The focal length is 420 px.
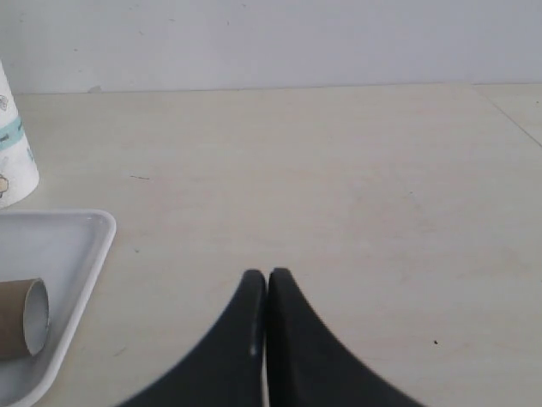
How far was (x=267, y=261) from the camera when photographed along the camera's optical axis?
35.0 cm

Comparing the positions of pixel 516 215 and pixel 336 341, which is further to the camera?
pixel 516 215

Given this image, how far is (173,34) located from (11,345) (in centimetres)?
45.7

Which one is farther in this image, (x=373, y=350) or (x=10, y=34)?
(x=10, y=34)

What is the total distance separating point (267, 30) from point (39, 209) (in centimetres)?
36.8

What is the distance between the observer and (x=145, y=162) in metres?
0.475

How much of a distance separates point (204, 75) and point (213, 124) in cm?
11.2

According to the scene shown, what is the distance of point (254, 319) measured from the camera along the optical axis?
89 mm

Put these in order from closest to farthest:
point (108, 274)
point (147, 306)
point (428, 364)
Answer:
point (428, 364)
point (147, 306)
point (108, 274)

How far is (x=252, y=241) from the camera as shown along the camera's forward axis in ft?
1.213

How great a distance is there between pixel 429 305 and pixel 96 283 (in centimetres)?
25.2

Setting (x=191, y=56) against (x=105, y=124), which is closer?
(x=105, y=124)

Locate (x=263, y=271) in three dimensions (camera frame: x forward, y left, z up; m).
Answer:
(0.341, 0.006, -0.055)

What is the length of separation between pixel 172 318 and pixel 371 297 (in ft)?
0.481

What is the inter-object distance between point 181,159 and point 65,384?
0.266 meters

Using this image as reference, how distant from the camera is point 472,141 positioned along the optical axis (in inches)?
19.72

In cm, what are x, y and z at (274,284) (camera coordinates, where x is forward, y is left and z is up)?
(10.7, -0.1, -2.0)

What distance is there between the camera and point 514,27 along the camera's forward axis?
1.909 feet

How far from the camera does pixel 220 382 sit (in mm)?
67

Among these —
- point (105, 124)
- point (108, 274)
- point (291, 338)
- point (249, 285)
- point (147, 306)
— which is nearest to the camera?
point (291, 338)

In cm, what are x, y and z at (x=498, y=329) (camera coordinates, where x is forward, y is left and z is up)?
(29.7, -15.6, -8.6)

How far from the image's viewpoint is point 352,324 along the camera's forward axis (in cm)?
30.2

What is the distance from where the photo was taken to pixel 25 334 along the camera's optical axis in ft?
0.892
